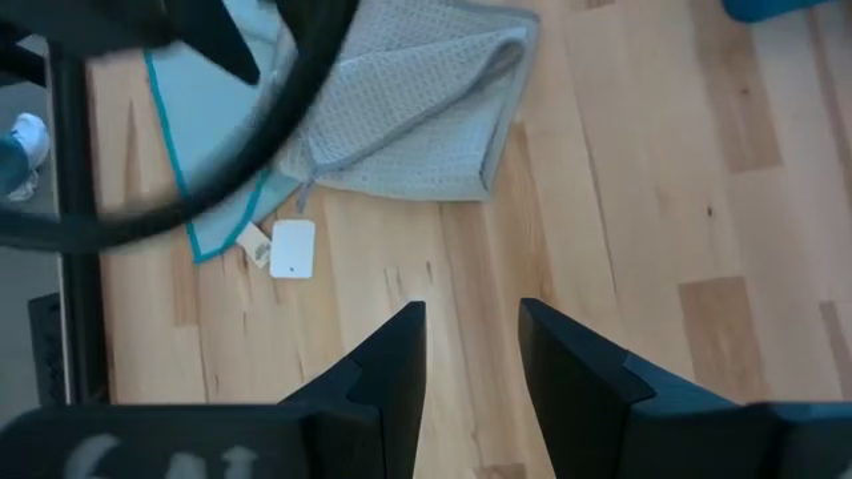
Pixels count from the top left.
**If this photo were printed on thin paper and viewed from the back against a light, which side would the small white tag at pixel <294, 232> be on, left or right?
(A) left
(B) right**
(B) right

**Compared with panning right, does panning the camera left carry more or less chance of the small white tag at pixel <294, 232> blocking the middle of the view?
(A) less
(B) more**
(B) more

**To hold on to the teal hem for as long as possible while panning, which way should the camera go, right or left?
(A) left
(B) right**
(A) left

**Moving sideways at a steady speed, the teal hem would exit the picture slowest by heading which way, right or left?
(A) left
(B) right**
(B) right

